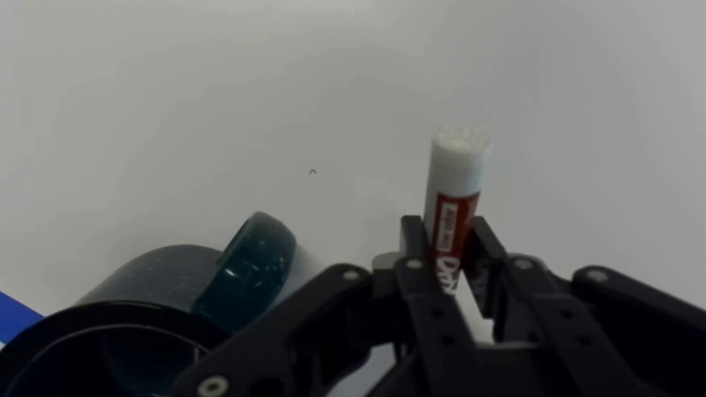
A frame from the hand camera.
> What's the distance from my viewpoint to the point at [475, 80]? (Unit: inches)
9.7in
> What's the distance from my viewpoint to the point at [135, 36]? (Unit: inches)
8.7in
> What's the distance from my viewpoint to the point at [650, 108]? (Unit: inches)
10.4in
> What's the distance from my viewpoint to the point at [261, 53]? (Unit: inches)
9.0in
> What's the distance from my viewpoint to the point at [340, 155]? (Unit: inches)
9.6in
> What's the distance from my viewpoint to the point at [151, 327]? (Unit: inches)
6.0in
